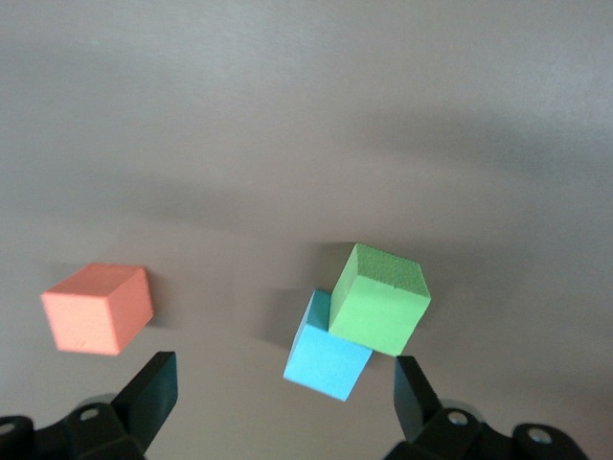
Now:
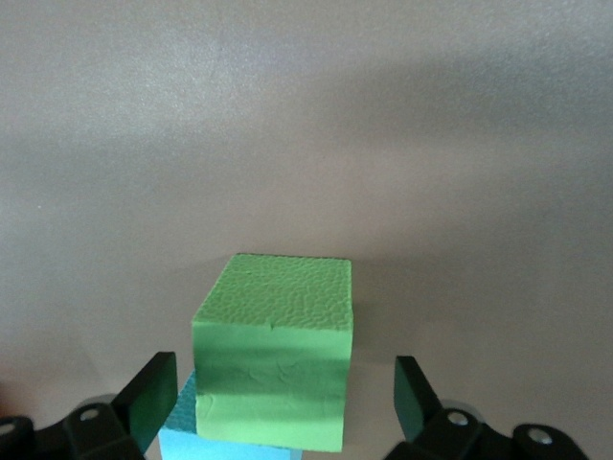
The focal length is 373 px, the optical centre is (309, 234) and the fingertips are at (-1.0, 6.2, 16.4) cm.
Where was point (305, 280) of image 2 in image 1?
[400, 268]
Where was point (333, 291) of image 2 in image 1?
[416, 278]
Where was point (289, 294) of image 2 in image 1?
[396, 273]
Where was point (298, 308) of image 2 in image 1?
[403, 281]
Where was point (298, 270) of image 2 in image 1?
[394, 262]
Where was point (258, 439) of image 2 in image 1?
[360, 338]
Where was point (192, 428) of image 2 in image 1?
[326, 328]
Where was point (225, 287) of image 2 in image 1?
[364, 261]
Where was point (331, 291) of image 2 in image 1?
[415, 278]
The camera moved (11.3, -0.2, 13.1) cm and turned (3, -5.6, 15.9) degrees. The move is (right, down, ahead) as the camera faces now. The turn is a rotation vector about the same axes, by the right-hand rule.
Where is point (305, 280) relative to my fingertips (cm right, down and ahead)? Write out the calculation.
In image 1: (400, 268)
Lens distortion: small
With the camera's turn undone = (400, 268) rotated by (-3, 5.6, -15.9) degrees = (449, 257)
Shift in x = 449 - 305 = 144 px
Pixels from centre = 449 - 309 = 140 px
Depth = (focal length * move right - pixels from centre * move ahead) / shift = (373 * 11.3 - 140 * 13.1) / 144 = (4214.9 - 1834) / 144 = 2380.9 / 144 = 16.5 cm
Right of the camera = (x - centre x) * depth / focal length = (305 - 309) * 16.5 / 373 = -0.2 cm
Down from the camera = (y - centre y) * depth / focal length = (280 - 234) * 16.5 / 373 = 2.0 cm
From the fingertips = (right, down, depth) - fingertips = (-0.2, 2.0, 16.5) - (-1.0, 6.2, 16.4) = (0.8, -4.2, 0.1) cm
Would the fingertips close on that exact spot? no
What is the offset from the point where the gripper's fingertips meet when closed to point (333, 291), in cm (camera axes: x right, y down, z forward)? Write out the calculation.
In image 1: (416, 278)
Lens distortion: small
With the camera's turn undone = (416, 278) rotated by (-3, 5.6, -15.9) degrees = (468, 262)
Shift in x = 468 - 333 = 135 px
Pixels from centre = 468 - 309 = 159 px
Depth = (focal length * move right - pixels from centre * move ahead) / shift = (373 * 11.3 - 159 * 13.1) / 135 = (4214.9 - 2082.9) / 135 = 2132 / 135 = 15.8 cm
Right of the camera = (x - centre x) * depth / focal length = (333 - 309) * 15.8 / 373 = 1.0 cm
Down from the camera = (y - centre y) * depth / focal length = (291 - 234) * 15.8 / 373 = 2.4 cm
From the fingertips = (right, down, depth) - fingertips = (1.0, 2.4, 15.8) - (-1.0, 6.2, 16.4) = (2.0, -3.8, -0.6) cm
Would the fingertips close on that exact spot? no
